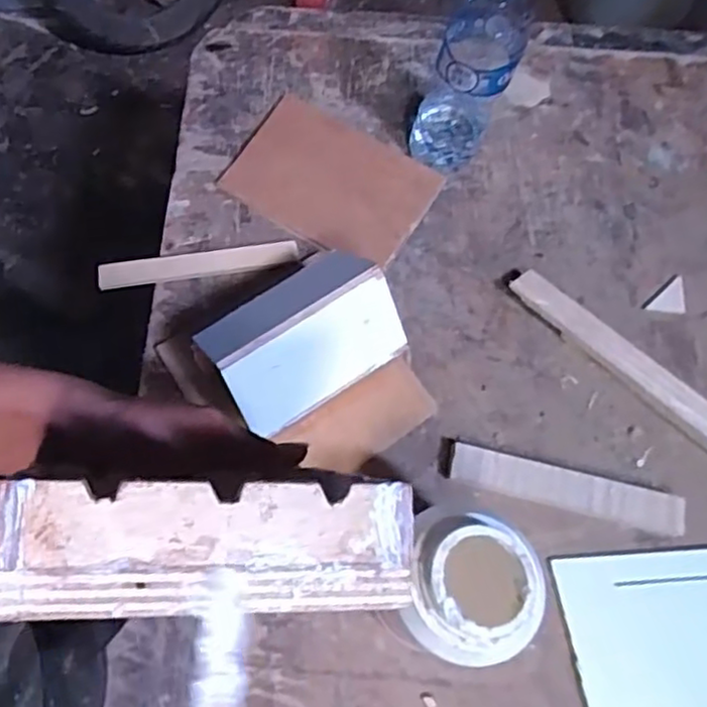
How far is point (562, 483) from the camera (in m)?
0.553
